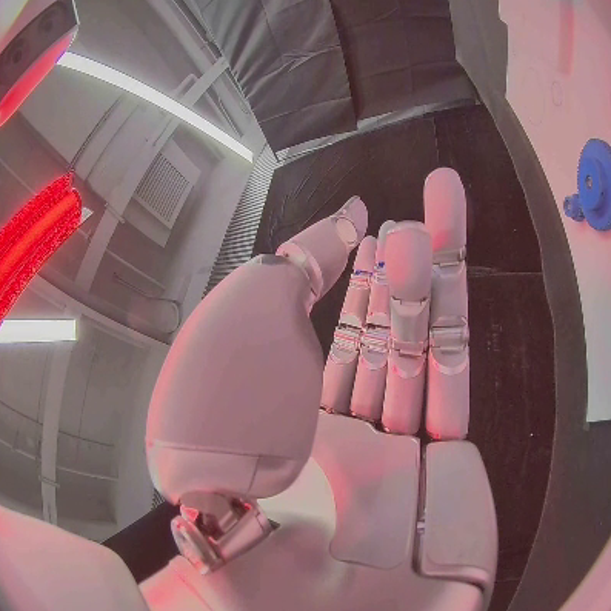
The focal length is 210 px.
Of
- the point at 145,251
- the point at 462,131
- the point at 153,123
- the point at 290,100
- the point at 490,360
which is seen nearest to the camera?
the point at 490,360

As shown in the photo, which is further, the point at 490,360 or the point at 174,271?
the point at 174,271

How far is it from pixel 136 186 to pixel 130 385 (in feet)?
5.485

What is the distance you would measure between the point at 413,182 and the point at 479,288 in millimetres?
429

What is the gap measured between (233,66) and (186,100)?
1.186 metres

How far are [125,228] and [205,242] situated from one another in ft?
2.981

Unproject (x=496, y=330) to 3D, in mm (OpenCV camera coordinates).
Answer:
(670, 78, 552)

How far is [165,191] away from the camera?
1861mm

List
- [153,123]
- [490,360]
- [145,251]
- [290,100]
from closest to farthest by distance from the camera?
[490,360] → [290,100] → [153,123] → [145,251]

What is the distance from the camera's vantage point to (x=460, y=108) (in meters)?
0.717

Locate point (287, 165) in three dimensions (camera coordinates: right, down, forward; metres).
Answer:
(-0.126, -0.749, 1.270)

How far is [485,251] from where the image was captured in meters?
0.572

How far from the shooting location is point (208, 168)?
2152 mm

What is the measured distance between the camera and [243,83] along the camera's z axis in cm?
100.5

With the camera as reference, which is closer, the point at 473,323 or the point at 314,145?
the point at 473,323

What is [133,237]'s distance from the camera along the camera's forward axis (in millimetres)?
1736

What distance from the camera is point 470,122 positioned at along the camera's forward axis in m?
0.671

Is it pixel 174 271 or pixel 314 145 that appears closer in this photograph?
pixel 314 145

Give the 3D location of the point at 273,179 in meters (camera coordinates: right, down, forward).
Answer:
(-0.222, -0.685, 1.306)

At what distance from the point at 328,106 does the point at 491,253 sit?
40.05 inches

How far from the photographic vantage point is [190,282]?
222.0cm

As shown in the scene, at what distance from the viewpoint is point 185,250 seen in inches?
85.94

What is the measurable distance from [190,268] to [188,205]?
595 mm
